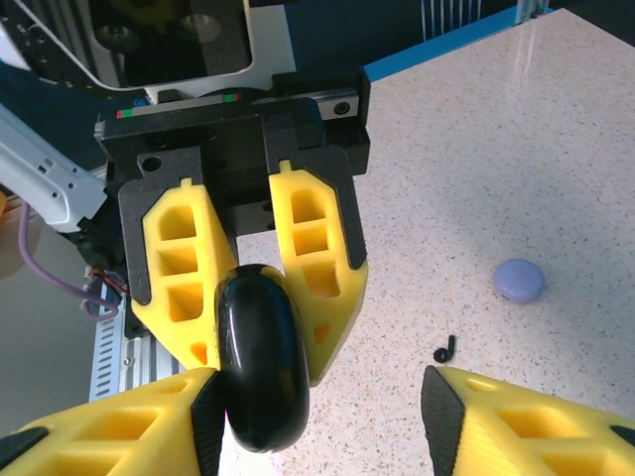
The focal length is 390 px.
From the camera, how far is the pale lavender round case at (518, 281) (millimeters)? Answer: About 397 mm.
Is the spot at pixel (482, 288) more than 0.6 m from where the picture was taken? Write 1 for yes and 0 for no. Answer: 0
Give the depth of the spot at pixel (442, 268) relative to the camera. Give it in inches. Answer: About 17.7 in.
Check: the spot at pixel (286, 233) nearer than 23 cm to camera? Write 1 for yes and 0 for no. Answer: 1
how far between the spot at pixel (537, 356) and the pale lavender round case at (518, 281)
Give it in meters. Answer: About 0.075 m.
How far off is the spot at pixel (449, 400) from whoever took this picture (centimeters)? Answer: About 7.5 cm.
